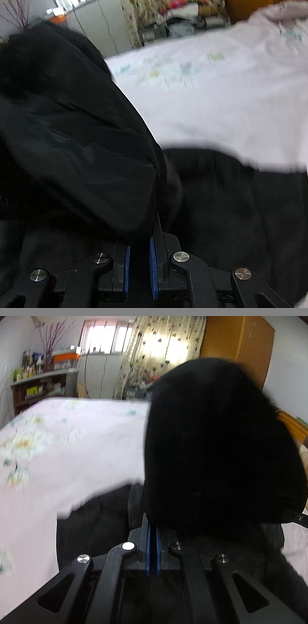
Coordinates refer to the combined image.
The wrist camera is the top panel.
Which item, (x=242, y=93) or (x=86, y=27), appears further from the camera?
(x=86, y=27)

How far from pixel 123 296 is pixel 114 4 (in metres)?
1.960

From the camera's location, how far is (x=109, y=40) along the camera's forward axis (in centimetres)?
165.7

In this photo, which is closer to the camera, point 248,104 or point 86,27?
point 248,104

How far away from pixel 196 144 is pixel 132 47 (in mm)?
1629

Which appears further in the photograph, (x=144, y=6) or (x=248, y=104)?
(x=144, y=6)

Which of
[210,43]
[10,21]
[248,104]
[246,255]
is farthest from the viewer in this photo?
[10,21]

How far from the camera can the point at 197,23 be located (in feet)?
4.077

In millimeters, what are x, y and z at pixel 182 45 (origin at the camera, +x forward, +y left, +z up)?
(828, -140, 499)

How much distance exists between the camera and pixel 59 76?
0.117 m

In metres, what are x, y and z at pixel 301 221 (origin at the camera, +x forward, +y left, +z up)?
(0.166, -0.162, -0.068)

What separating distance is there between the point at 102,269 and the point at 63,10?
6.808ft

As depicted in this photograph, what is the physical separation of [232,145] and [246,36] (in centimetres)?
74.6

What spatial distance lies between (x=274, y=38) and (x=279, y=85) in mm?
466

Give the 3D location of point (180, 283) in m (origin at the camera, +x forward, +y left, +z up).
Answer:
(0.063, -0.011, -0.047)

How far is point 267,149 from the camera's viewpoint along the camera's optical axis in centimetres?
30.8

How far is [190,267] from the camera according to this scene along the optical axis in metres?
0.067

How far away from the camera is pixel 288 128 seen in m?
0.324

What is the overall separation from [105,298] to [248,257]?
0.141 m

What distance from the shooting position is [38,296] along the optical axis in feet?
0.152

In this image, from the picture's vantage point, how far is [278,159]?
288 mm

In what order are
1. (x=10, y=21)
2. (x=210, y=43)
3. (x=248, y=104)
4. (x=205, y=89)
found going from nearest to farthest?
(x=248, y=104)
(x=205, y=89)
(x=210, y=43)
(x=10, y=21)

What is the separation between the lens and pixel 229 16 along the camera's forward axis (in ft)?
4.570
